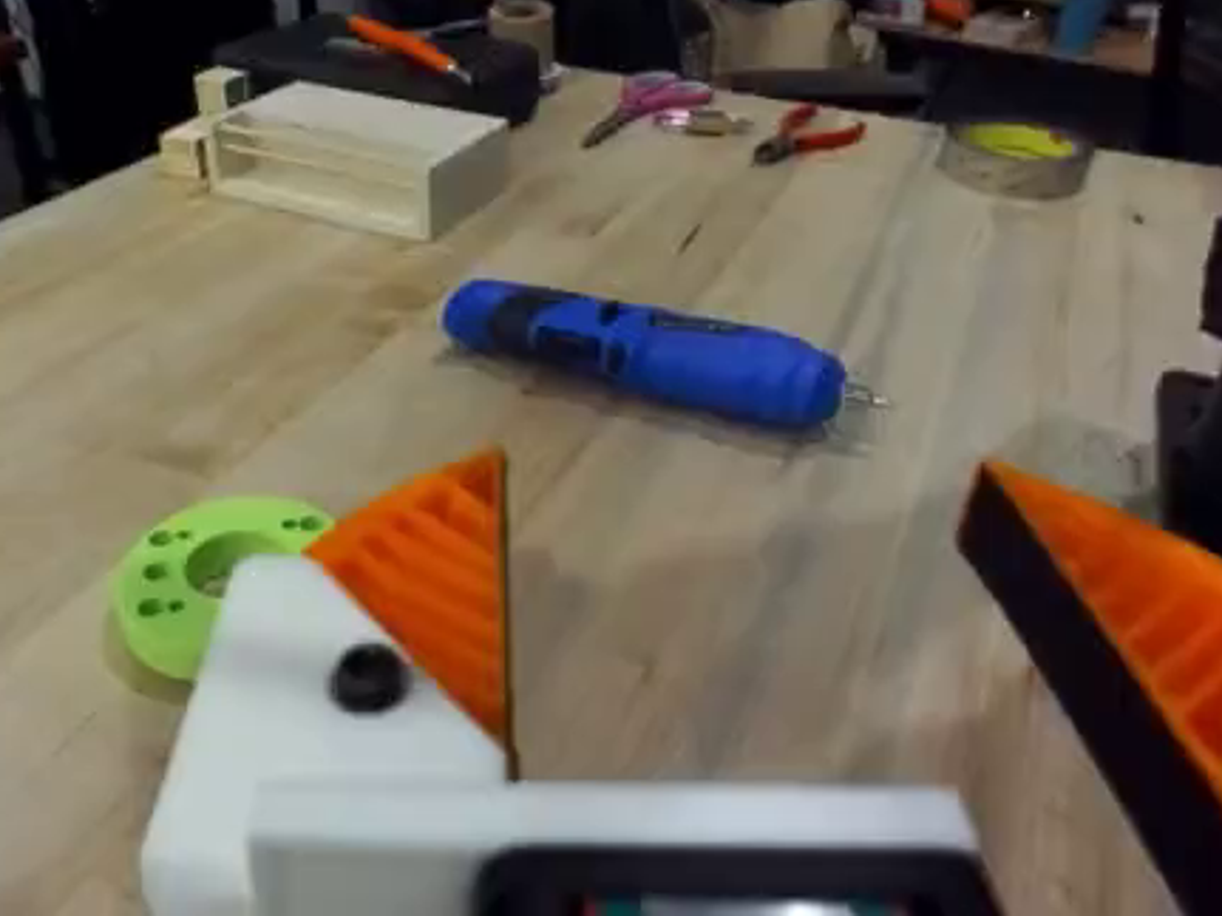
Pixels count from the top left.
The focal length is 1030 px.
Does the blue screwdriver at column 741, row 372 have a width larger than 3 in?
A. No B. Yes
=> A
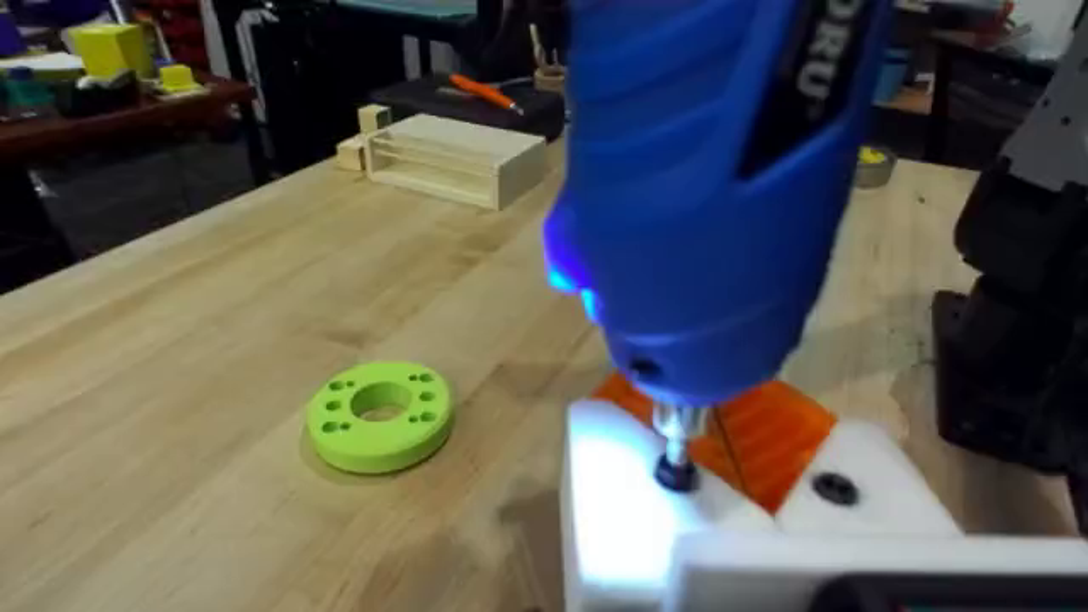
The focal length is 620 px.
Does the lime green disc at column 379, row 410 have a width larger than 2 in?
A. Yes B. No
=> A
